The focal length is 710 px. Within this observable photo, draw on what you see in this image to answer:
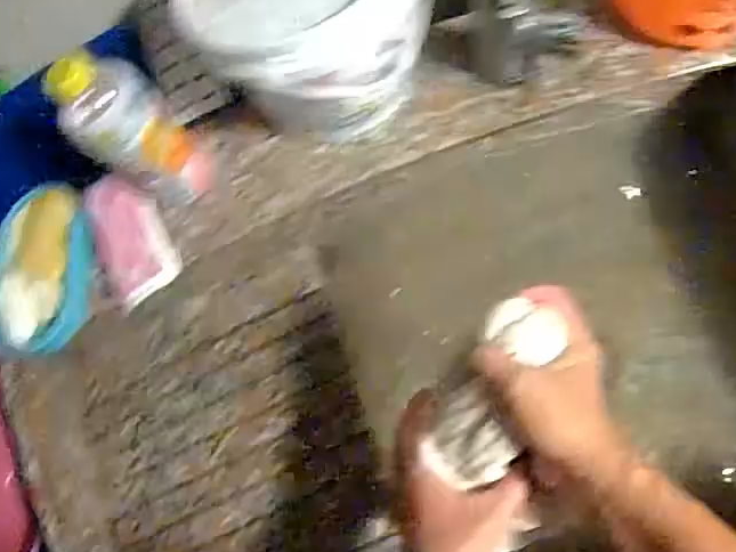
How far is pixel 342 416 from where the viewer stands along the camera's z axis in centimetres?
64.6

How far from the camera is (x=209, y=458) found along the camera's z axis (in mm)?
659

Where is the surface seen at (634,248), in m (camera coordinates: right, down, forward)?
(0.286, -0.035, 0.730)

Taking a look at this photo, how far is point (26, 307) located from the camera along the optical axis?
0.610 metres

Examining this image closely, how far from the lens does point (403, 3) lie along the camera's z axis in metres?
0.494

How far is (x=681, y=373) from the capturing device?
0.694 meters

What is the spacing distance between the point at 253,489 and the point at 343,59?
0.384m

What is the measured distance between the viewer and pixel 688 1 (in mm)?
510

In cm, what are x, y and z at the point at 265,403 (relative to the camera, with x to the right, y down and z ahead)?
(-10.0, 11.7, 66.9)

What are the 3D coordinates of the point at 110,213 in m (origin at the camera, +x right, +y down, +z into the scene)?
(-0.241, -0.067, 0.621)

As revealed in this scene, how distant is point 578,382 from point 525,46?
301 millimetres

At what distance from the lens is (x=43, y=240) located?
2.045 ft

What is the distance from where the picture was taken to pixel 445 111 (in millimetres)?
618

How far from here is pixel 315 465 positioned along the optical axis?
25.01 inches
